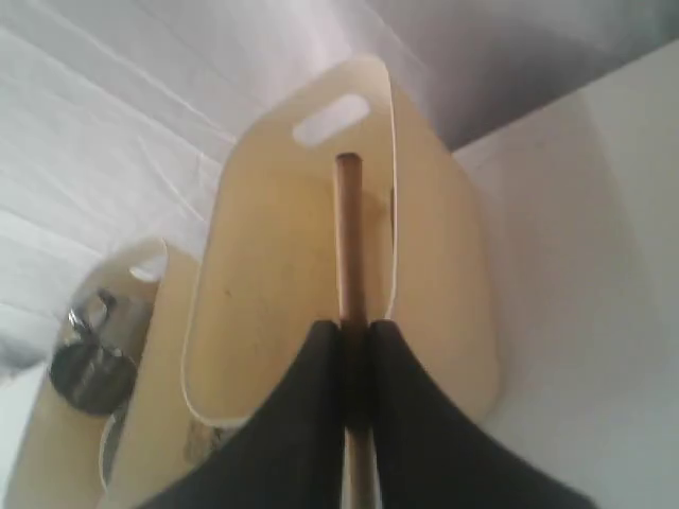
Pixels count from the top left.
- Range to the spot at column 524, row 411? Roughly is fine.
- That's 339 millimetres.
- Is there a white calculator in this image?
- no
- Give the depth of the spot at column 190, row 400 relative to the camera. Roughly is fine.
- I'd say 323 millimetres.
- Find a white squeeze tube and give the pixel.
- The camera can't see the white squeeze tube from here.
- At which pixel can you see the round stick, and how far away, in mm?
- column 349, row 234, 113 millimetres
